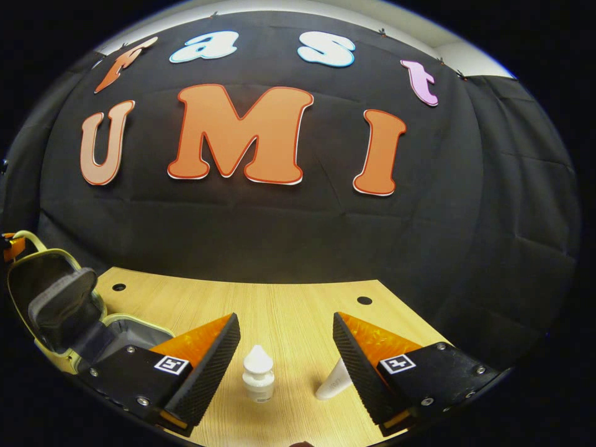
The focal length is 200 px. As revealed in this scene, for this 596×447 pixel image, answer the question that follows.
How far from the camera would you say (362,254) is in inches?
25.36

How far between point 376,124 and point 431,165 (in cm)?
27.0

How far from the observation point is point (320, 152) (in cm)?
48.6

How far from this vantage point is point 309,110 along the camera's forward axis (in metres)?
0.438

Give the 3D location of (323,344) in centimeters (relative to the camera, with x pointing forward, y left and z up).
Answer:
(38.8, -6.7, -32.3)

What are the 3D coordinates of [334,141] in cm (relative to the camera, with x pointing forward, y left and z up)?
(48.1, -9.8, 24.5)

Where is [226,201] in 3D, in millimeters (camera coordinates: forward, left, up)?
(496, 185, 67)

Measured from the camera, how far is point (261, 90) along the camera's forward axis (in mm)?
399

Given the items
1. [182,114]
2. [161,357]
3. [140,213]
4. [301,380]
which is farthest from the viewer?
[140,213]

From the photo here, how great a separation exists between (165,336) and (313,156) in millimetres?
583

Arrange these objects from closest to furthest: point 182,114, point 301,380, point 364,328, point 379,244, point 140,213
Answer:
point 364,328 → point 301,380 → point 182,114 → point 140,213 → point 379,244

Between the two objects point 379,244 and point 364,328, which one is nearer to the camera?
point 364,328

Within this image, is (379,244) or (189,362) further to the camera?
(379,244)

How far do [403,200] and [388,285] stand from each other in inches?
16.09

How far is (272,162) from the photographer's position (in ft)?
1.556

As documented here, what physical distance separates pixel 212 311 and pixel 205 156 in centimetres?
46.5

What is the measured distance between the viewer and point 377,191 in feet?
1.830

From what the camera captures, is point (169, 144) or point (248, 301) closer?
point (169, 144)

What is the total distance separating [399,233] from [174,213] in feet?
2.358

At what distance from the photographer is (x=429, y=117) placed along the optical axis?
0.499m

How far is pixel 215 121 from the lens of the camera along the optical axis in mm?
406

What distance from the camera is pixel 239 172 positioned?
0.471m

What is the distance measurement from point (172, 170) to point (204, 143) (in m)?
0.118
